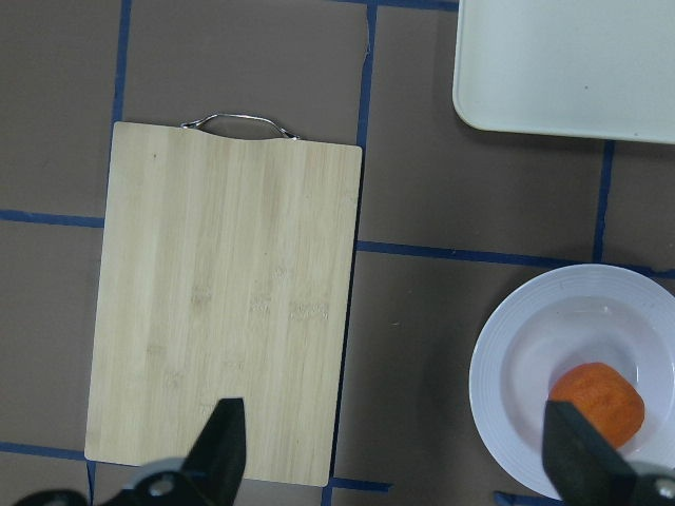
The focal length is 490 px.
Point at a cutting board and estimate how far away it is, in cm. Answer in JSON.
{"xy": [228, 236], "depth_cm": 47.4}
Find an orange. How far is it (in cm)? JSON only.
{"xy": [594, 387], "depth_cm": 44.7}
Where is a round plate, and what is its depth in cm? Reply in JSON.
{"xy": [577, 315], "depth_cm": 46.9}
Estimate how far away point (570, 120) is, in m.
0.473
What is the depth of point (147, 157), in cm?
47.5
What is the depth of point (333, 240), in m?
0.471
